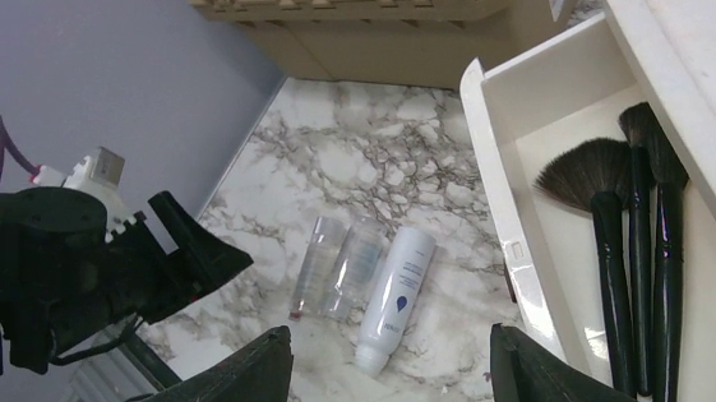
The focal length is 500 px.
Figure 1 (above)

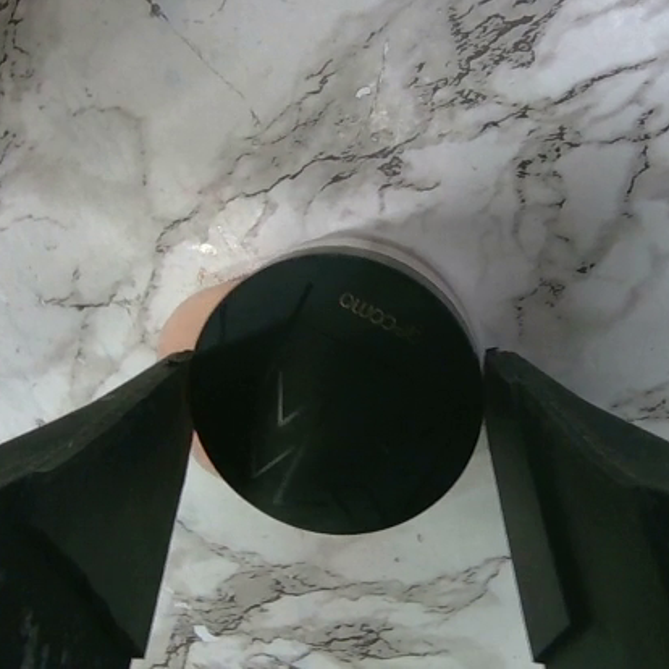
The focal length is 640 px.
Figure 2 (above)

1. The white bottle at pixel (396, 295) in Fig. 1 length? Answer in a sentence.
Tip to tip, the white bottle at pixel (396, 295) in Fig. 1 measures about 155 millimeters.
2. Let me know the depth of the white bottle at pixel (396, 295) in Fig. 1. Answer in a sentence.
Looking through the camera, the white bottle at pixel (396, 295) in Fig. 1 is about 505 millimeters away.
